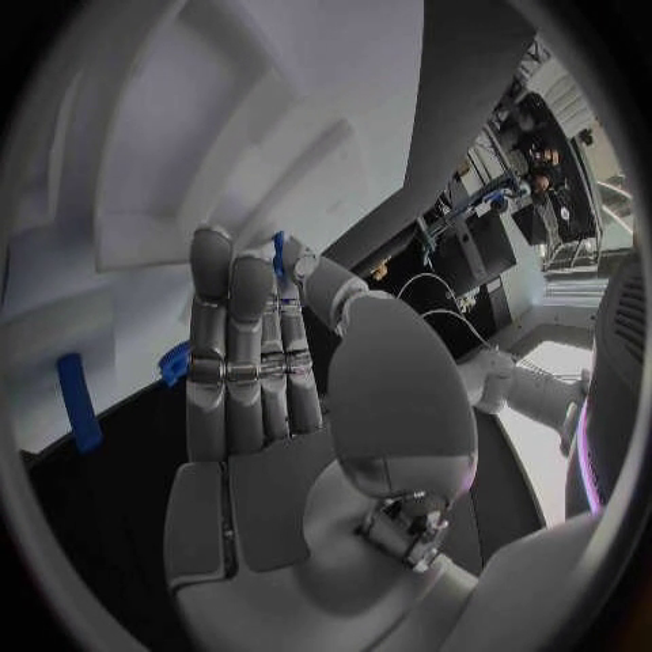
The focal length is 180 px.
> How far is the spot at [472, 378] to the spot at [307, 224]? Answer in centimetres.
Approximately 45.3 cm
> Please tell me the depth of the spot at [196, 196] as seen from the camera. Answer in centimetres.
Approximately 6.1 cm
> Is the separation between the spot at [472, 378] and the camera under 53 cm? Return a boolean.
True
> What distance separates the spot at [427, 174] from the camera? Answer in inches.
Approximately 8.4 in
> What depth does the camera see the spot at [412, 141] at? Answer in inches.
Approximately 4.9 in
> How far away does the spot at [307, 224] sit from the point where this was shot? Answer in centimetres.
Approximately 15.0 cm
